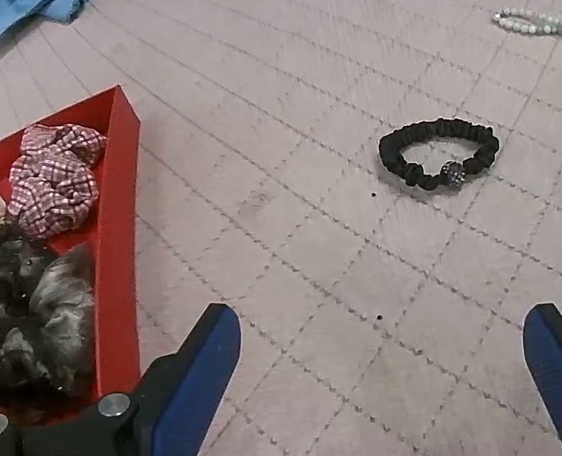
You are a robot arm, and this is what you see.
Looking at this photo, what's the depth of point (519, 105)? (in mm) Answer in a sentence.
In this image, the depth of point (519, 105) is roughly 232 mm.
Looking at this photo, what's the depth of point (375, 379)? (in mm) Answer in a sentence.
In this image, the depth of point (375, 379) is roughly 179 mm.
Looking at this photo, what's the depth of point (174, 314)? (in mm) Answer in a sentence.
In this image, the depth of point (174, 314) is roughly 224 mm.
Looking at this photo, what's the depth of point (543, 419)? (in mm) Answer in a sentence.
In this image, the depth of point (543, 419) is roughly 147 mm.
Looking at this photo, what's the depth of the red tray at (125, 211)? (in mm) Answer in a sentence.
In this image, the depth of the red tray at (125, 211) is roughly 253 mm.
